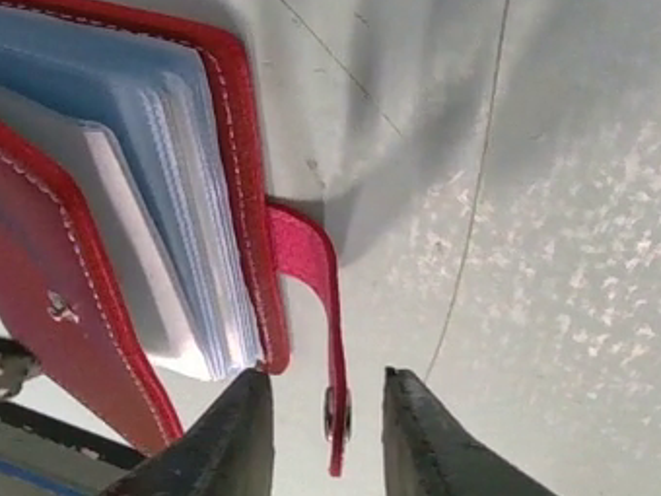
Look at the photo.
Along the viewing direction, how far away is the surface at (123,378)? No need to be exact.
6 inches
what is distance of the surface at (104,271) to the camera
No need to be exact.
6 inches
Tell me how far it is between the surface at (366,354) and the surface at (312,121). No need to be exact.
3 inches
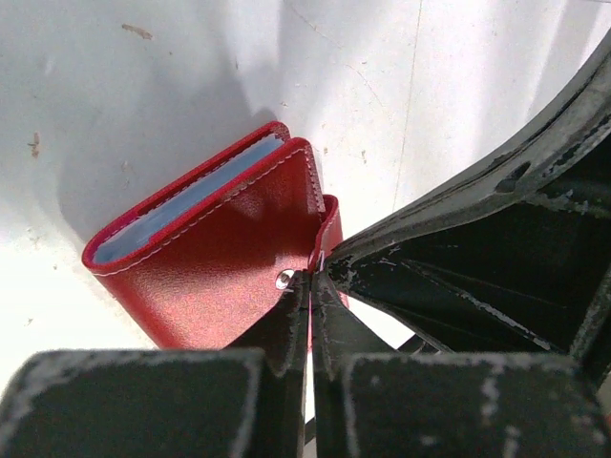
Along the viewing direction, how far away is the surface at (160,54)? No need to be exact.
4 inches
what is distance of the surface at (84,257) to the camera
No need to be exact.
5 inches
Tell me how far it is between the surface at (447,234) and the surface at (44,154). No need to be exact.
4 inches
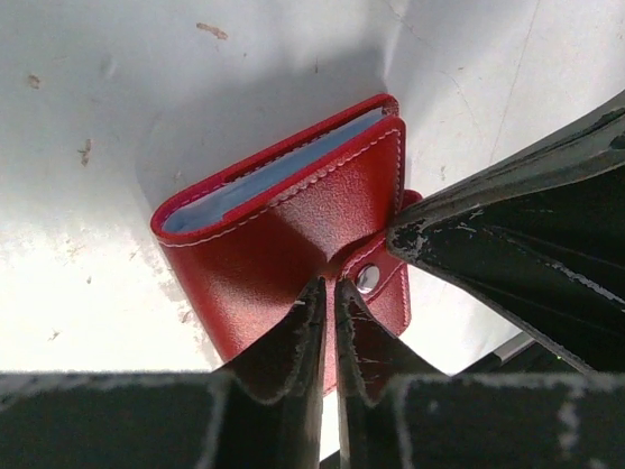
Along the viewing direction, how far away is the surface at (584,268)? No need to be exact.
5 inches
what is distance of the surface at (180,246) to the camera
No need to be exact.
5 inches
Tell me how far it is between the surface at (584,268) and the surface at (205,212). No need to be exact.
4 inches
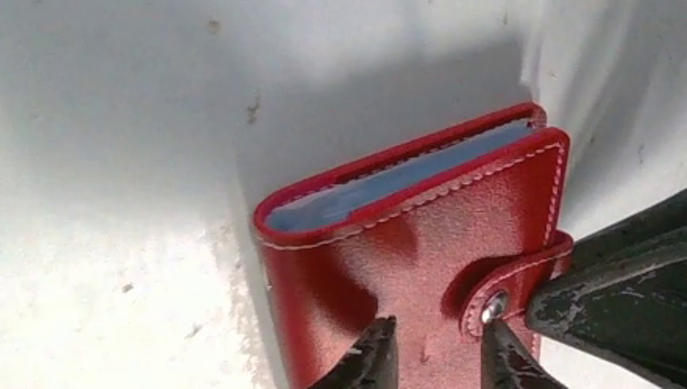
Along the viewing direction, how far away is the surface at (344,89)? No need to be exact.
5 inches
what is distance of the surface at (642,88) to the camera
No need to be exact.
7 inches
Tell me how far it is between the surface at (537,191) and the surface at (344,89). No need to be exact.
2 inches
